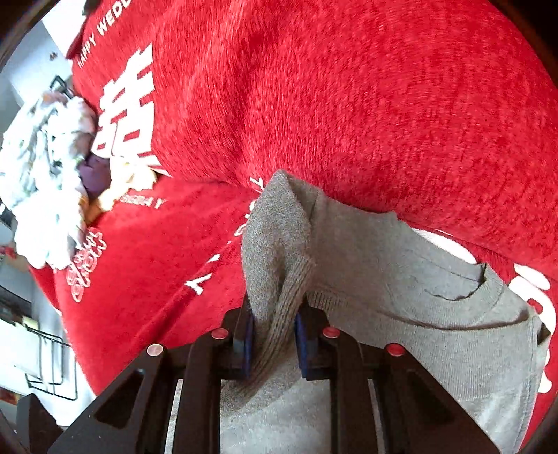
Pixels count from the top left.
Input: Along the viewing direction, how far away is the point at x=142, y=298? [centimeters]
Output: 26.9 centimeters
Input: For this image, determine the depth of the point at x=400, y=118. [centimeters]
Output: 11.5 centimeters
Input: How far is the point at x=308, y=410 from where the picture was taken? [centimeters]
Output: 10.6 centimeters
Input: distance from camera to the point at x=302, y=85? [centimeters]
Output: 14.2 centimeters
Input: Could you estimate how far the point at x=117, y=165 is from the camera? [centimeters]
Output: 38.8 centimeters
